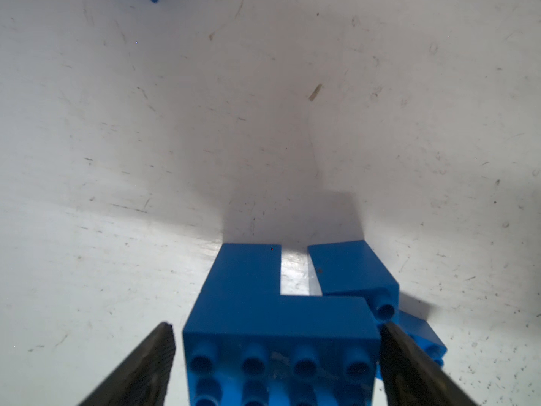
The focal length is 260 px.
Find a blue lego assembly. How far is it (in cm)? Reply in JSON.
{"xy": [280, 353], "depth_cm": 7.9}
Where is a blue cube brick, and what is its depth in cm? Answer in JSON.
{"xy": [350, 271], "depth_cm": 11.3}
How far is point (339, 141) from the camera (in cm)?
12.3
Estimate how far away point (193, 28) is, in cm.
10.9
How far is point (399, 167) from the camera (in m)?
0.13
